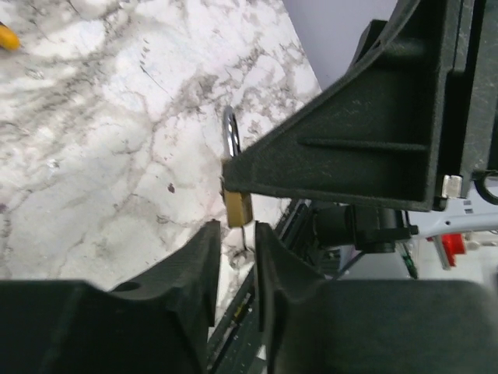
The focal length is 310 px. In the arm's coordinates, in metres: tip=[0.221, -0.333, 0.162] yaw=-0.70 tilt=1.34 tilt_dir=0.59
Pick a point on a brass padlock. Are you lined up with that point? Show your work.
Brass padlock: at (237, 202)
Where the gripper would land if it went straight down: (101, 254)
Gap right in the picture: about -0.015 m (measured in the arm's xy plane; from this camera angle, the point appears right of the landing spot)
Gap up in the picture: about 0.007 m
Picture right, in the arm's axes = (cos(yaw), sin(yaw)) = (cos(-0.70), sin(-0.70)) = (0.765, -0.644)
Picture up, in the arm's axes = (-sin(yaw), cos(yaw)) = (0.644, 0.765)
Move = gap right * picture right + gap up * picture up = -0.015 * (0.765, -0.644) + 0.007 * (0.644, 0.765) = (-0.007, 0.015) m
Target = tip + move = (0.221, -0.333) + (-0.007, 0.015) = (0.214, -0.318) m
Length of the move = sqrt((-0.007)^2 + 0.015^2) = 0.017 m
Lined up (within 0.02 m)? 0.017 < 0.02, so yes
